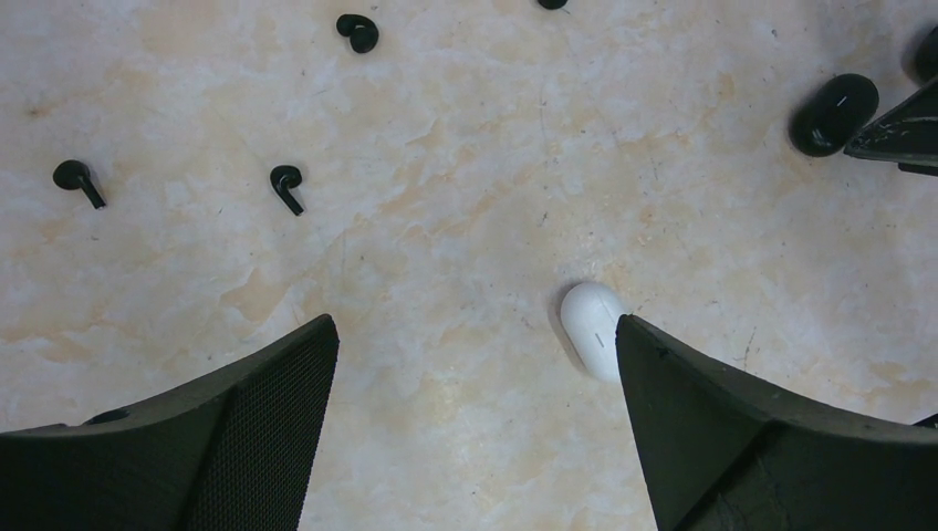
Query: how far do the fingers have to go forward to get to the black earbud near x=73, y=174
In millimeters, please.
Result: Around 137 mm
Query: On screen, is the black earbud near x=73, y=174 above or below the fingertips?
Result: Above
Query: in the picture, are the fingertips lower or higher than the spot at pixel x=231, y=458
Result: Higher
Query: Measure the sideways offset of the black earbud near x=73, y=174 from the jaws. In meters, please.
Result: Left 0.236 m
